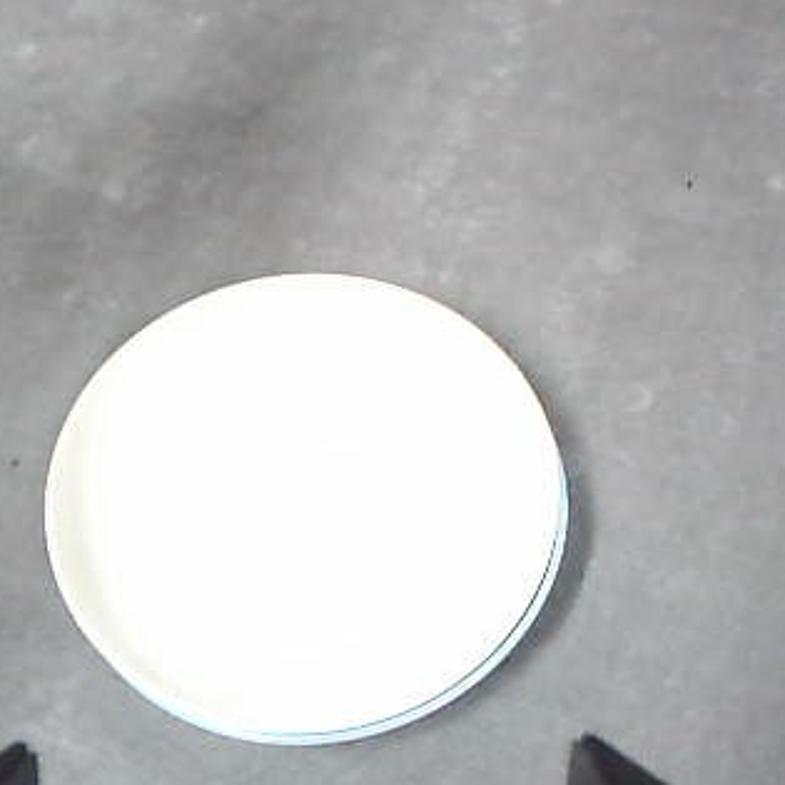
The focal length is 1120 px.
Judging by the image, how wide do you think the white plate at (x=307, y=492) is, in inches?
8.3 inches
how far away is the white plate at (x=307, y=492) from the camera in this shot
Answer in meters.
0.475 meters
